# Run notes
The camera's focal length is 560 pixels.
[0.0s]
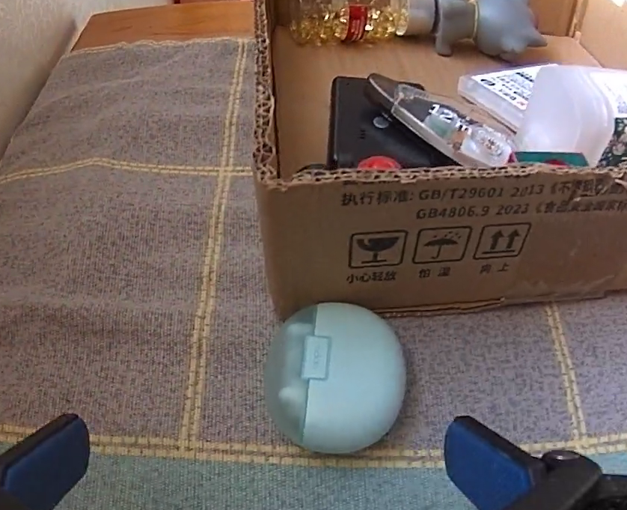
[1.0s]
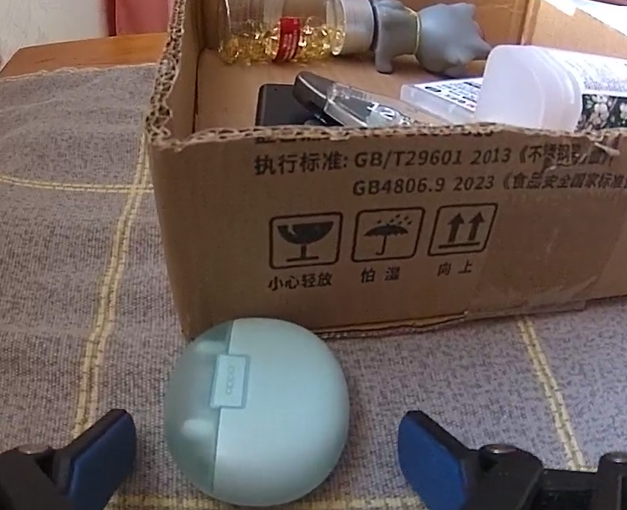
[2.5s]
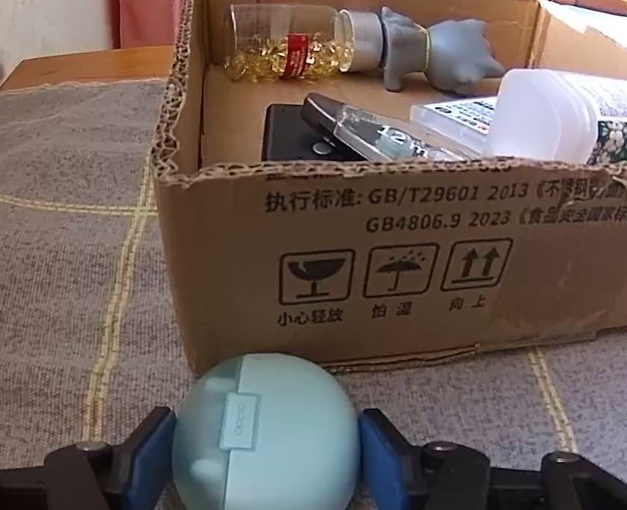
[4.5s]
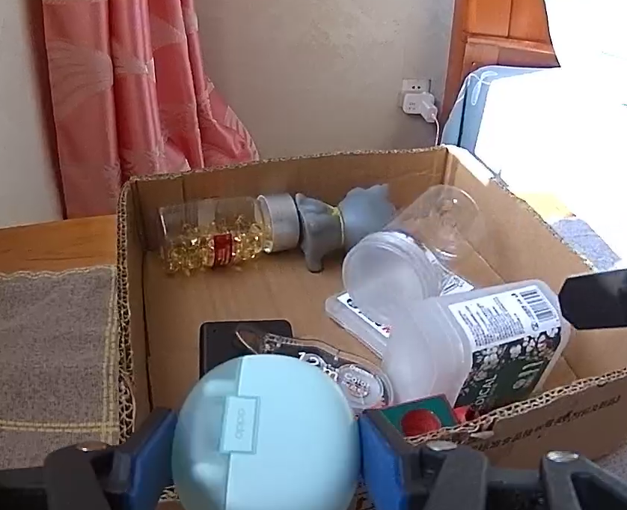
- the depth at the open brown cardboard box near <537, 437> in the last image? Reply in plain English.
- The open brown cardboard box near <537, 437> in the last image is at a depth of 21.8 cm.
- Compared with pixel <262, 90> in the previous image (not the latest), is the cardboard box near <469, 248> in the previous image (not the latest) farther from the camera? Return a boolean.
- false
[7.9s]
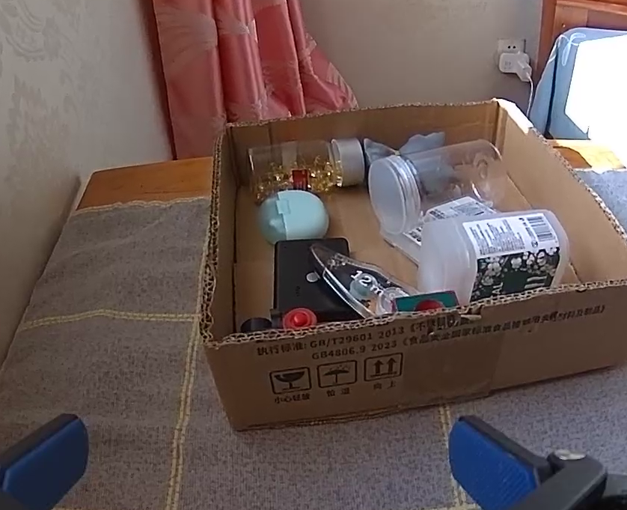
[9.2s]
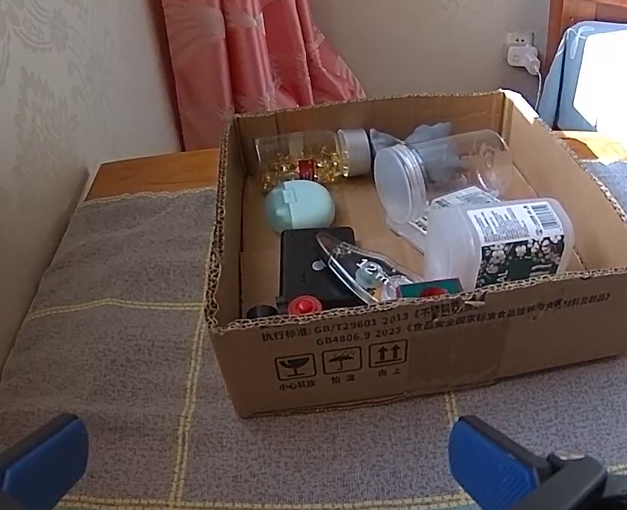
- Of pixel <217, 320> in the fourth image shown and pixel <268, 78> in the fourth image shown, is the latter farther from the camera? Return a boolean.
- true
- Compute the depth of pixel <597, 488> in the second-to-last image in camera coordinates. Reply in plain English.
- Looking through the camera, pixel <597, 488> in the second-to-last image is about 8.1 cm away.
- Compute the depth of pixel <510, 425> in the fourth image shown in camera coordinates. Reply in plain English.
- The camera is separated from pixel <510, 425> in the fourth image shown by 20.3 cm.
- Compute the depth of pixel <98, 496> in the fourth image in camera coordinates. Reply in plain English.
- Seen from the camera, pixel <98, 496> in the fourth image lies at a depth of 7.9 cm.
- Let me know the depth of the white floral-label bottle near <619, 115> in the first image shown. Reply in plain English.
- From the lens, the white floral-label bottle near <619, 115> in the first image shown is about 20.9 cm away.
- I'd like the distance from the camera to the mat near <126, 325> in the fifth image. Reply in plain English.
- The depth of the mat near <126, 325> in the fifth image is 36.5 cm.
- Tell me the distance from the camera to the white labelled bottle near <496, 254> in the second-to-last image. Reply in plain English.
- The white labelled bottle near <496, 254> in the second-to-last image appears at a camera distance of 29.9 cm.
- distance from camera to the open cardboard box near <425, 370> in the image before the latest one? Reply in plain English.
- The z-distance from the camera to the open cardboard box near <425, 370> in the image before the latest one is 28.7 cm.
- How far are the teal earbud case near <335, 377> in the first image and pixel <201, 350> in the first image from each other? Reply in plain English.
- Pixel <201, 350> in the first image lies at a distance from the teal earbud case near <335, 377> in the first image of about 6.1 cm.
